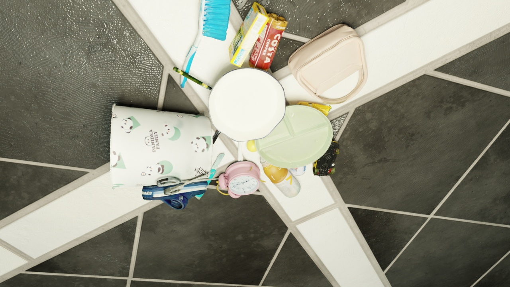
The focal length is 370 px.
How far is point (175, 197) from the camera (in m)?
1.060
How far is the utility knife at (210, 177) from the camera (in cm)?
121.4
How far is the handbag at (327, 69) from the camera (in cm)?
100.8
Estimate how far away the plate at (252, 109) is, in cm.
96.5
